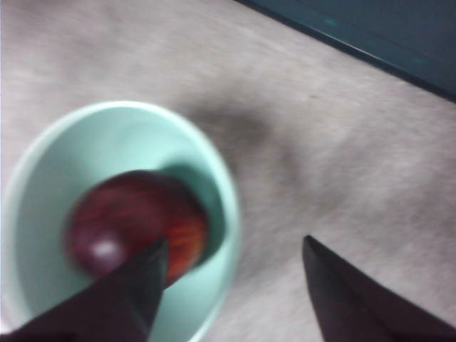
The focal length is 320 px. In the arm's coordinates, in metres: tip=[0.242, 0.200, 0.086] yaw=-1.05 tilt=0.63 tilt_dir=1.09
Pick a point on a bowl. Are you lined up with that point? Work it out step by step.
Bowl: at (107, 139)
Where the gripper would land if it went straight down: (272, 239)
Error right in the image ≈ -0.072 m
Error up in the image ≈ 0.049 m
Image right, in the arm's axes = (cos(yaw), sin(yaw)) = (cos(-1.05), sin(-1.05)) = (0.498, -0.867)
Image up, in the arm's axes = (-sin(yaw), cos(yaw)) = (0.867, 0.498)
Move = error right × image right + error up × image up = -0.072 × (0.498, -0.867) + 0.049 × (0.867, 0.498) = (0.007, 0.087) m
Goal = tip + move = (0.242, 0.200) + (0.007, 0.087) = (0.249, 0.287) m
Length of the move = √(0.007² + 0.087²) = 0.087 m
Lined up (within 0.02 m)? 0.087 ≥ 0.02, so no
